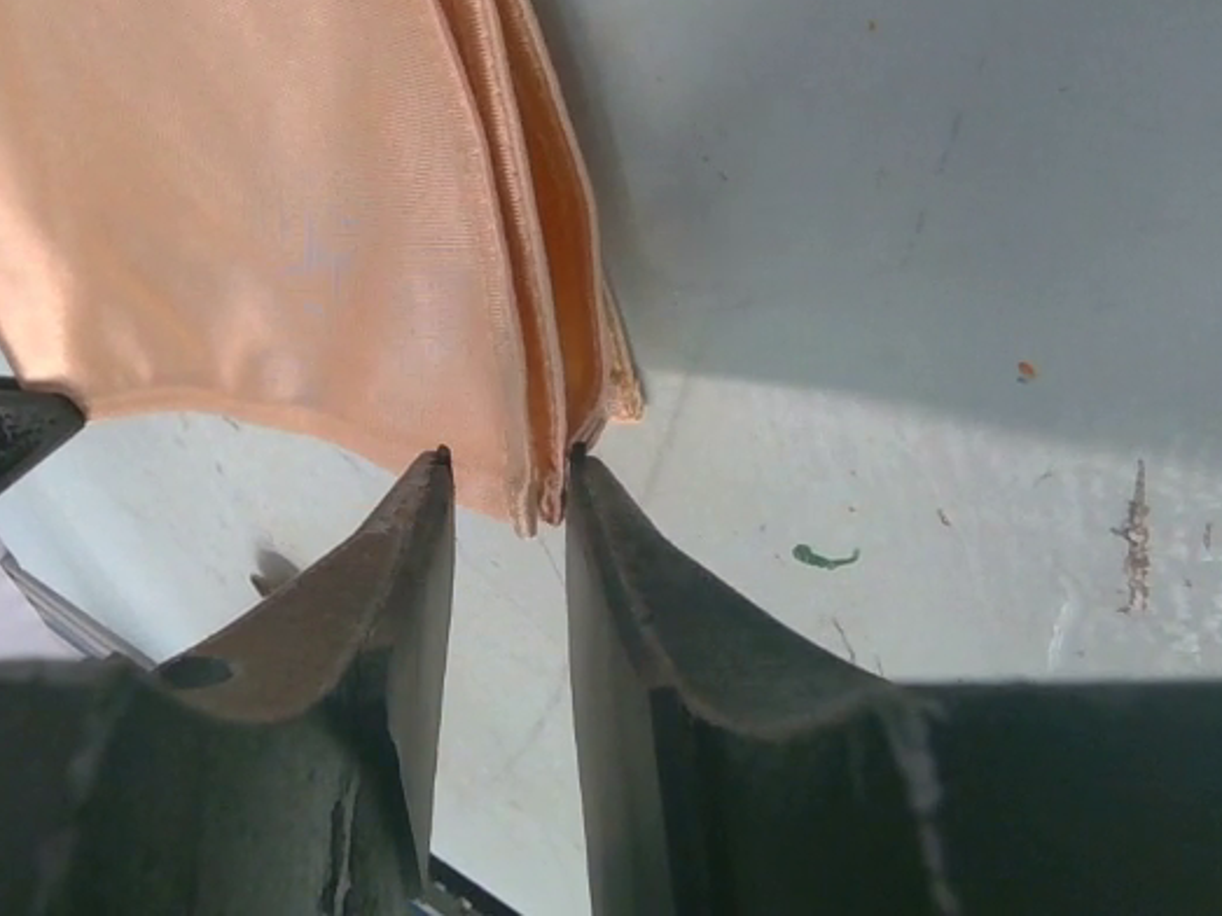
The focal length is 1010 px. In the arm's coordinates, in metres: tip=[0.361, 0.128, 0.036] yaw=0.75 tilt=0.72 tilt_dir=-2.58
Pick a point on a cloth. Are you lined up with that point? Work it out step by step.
Cloth: at (155, 15)
Spot straight below the gripper: (562, 420)
Gap right in the image ~ -0.100 m
Gap up in the image ~ 0.033 m
Image right, in the arm's axes = (cos(yaw), sin(yaw)) = (cos(0.75), sin(0.75)) = (0.732, 0.682)
Image up, in the arm's axes = (-sin(yaw), cos(yaw)) = (-0.682, 0.732)
Move = gap right * image right + gap up * image up = -0.100 * (0.732, 0.682) + 0.033 * (-0.682, 0.732) = (-0.096, -0.044) m
Goal = tip + move = (0.361, 0.128) + (-0.096, -0.044) = (0.265, 0.084) m
Length of the move = sqrt((-0.096)**2 + (-0.044)**2) = 0.106 m
Lined up (within 0.02 m)? 0.106 >= 0.02, so no
